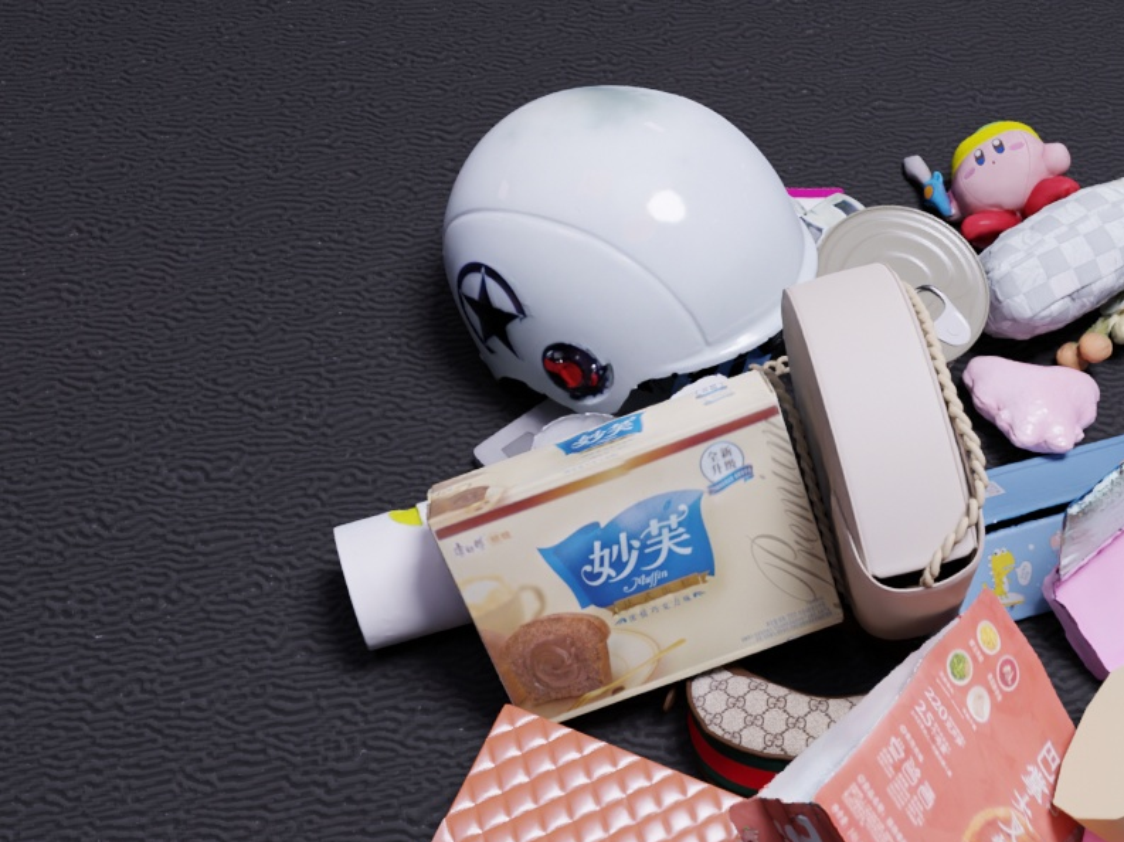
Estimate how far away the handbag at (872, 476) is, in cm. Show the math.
Opposite edges: (827, 274), (939, 629)
Physical span ≈ 22.1 cm
Span in the image = √((939 − 827)² + (629 − 274)²) = 372 px
Focal length ≈ 1300 px
Distance = focal length × physical span ÷ span in the image = 1300 × 22.1 ÷ 372 = 77.2 cm
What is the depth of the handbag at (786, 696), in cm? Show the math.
Opposite edges: (699, 775), (864, 631)
Physical span ≈ 13.6 cm
Span in the image = √((864 − 699)² + (775 − 631)²) = 219 px
Distance = focal length × physical span ÷ span in the image = 1300 × 13.6 ÷ 219 = 80.7 cm
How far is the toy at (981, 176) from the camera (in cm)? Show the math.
Opposite edges: (942, 217), (1063, 143)
Physical span ≈ 11.5 cm
Span in the image = √((1063 − 942)² + (217 − 143)²) = 142 px
Distance = focal length × physical span ÷ span in the image = 1300 × 11.5 ÷ 142 = 105.3 cm
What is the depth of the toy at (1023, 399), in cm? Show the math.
Opposite edges: (962, 377), (1100, 397)
Physical span ≈ 10.0 cm
Span in the image = √((1100 − 962)² + (397 − 377)²) = 139 px
Distance = focal length × physical span ÷ span in the image = 1300 × 10.0 ÷ 139 = 93.5 cm
